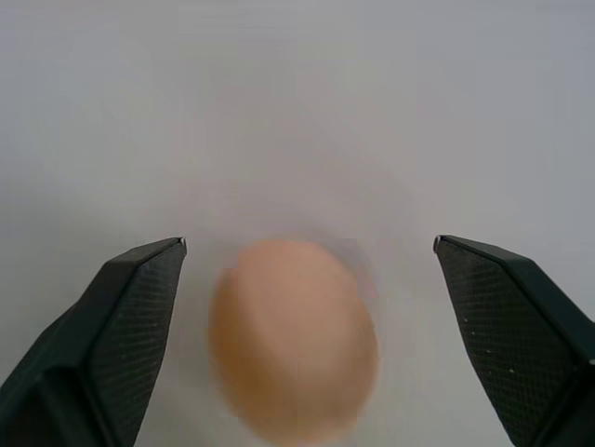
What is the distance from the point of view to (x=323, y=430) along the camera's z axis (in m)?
0.083

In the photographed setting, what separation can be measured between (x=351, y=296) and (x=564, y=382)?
4.9 cm

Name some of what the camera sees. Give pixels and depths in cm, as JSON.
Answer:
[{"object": "loose egg", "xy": [293, 341], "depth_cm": 8.7}]

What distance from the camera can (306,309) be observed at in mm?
91

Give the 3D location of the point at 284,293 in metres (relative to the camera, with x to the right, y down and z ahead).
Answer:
(-0.002, 0.018, 0.093)

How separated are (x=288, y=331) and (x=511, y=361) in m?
0.047

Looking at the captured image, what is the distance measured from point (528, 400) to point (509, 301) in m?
0.017

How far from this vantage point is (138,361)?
69 mm

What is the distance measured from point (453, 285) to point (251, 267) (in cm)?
5.2

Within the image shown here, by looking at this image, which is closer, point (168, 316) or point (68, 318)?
point (68, 318)

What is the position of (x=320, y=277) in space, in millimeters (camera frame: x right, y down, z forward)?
(7, 15, 97)

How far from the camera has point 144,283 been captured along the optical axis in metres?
0.073

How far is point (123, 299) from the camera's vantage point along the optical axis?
65mm

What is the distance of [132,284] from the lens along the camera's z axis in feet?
0.224

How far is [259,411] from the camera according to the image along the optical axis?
0.086 metres

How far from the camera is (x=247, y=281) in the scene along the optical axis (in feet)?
0.315

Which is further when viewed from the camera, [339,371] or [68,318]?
[339,371]
